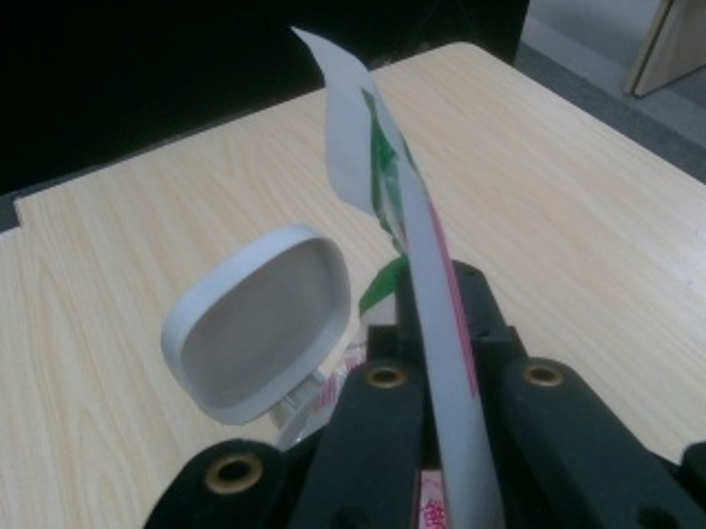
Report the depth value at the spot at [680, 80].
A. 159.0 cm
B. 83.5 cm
A
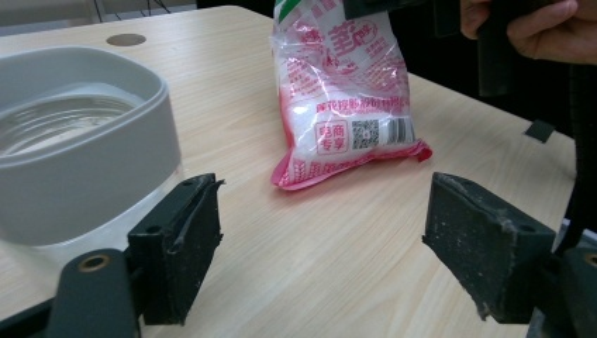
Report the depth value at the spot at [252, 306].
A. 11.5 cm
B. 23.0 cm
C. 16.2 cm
C
